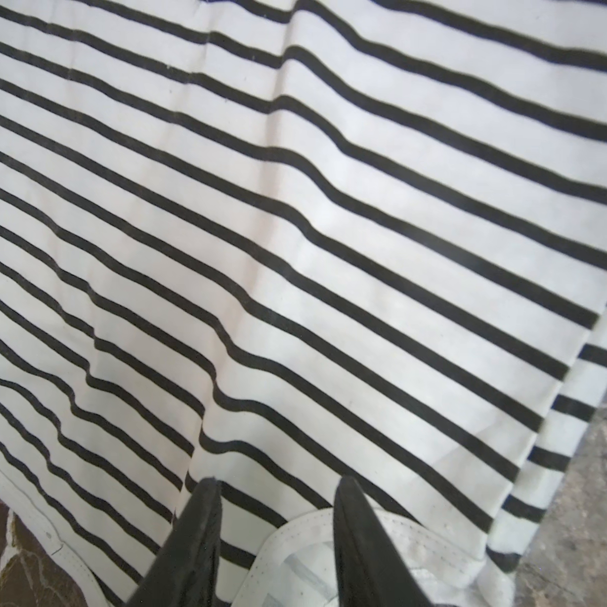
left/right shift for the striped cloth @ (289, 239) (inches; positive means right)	0.3
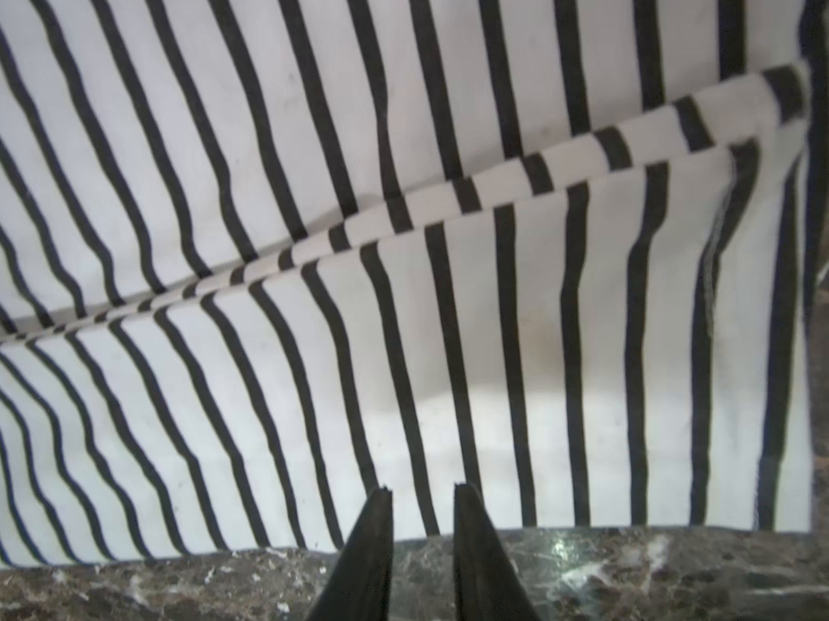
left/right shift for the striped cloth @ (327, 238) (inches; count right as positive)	-1.1
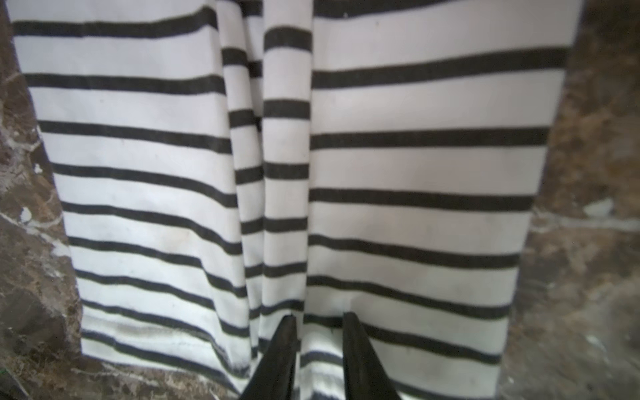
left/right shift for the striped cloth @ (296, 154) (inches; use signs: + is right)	-0.3
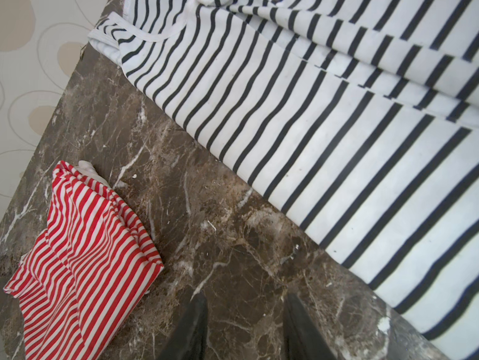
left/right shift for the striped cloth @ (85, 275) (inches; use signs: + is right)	-6.4
